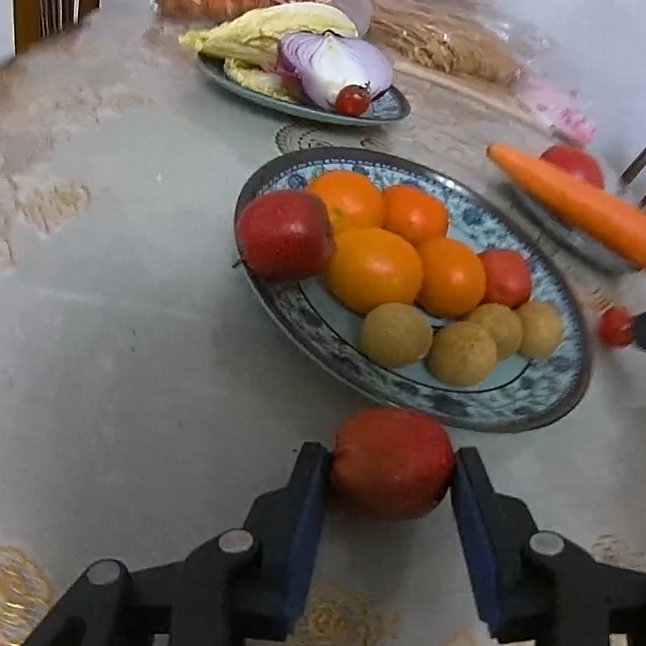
If I'm looking through this camera, how far away is the carrot located at x=641, y=238 (centimetres)? Just the number.
29.1
Which object, the red apple located at x=572, y=159 or the plate located at x=523, y=396, has more distance to the camera?
red apple
Tell me how wide the small red fruit located at x=285, y=238 is. [centimetres] Just the number.
3.0
